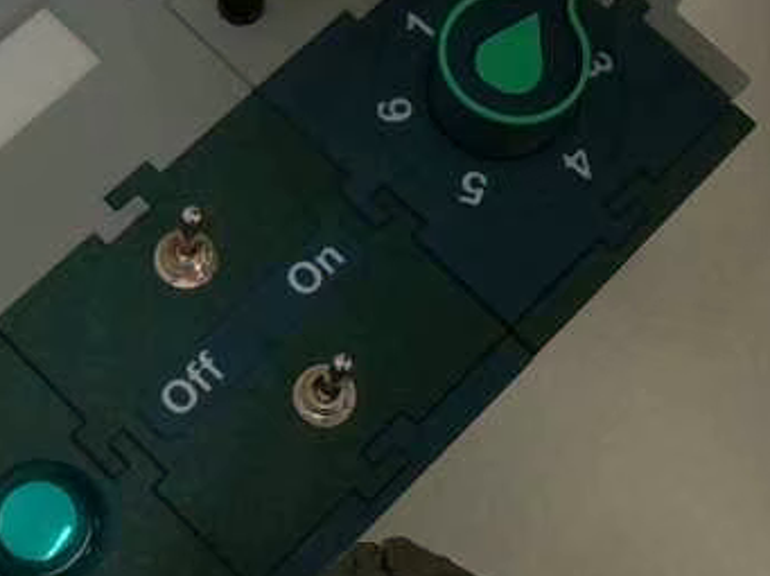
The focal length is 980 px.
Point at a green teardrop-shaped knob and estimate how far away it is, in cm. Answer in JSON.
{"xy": [509, 62], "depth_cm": 26.1}
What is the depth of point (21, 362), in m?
0.26
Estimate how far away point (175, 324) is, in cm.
26.4
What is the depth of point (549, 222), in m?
0.28
